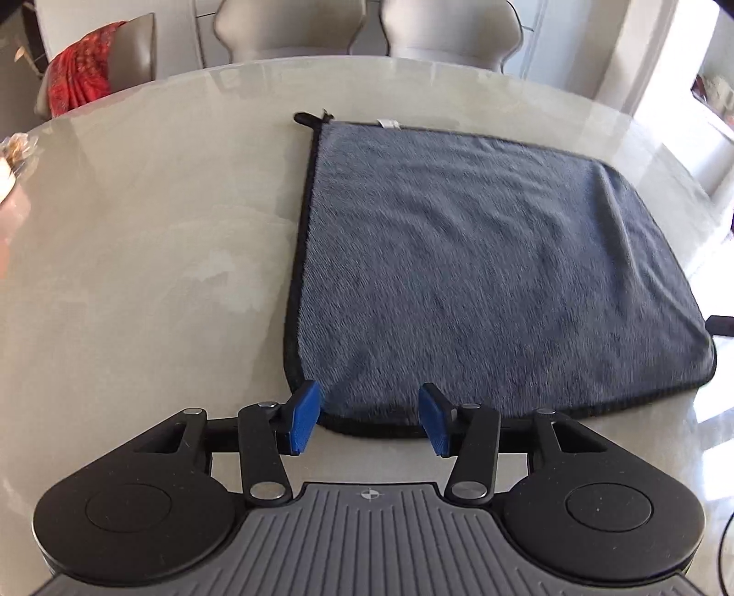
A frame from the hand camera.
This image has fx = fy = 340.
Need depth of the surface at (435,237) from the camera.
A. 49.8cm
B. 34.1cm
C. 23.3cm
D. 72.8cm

C.

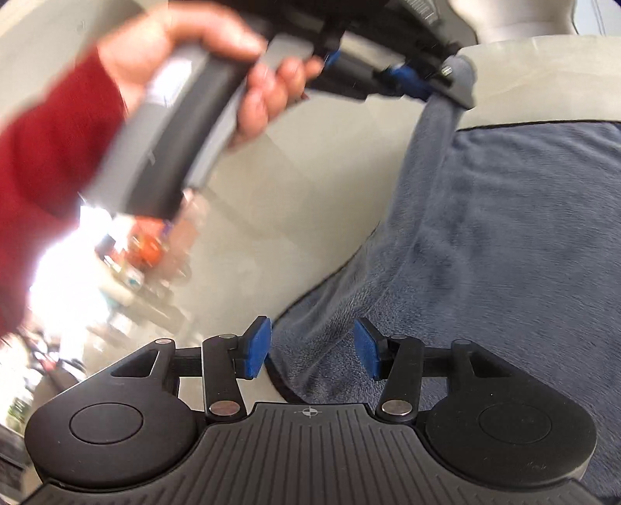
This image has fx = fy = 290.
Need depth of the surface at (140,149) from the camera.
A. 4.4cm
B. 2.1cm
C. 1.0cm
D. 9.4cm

D.

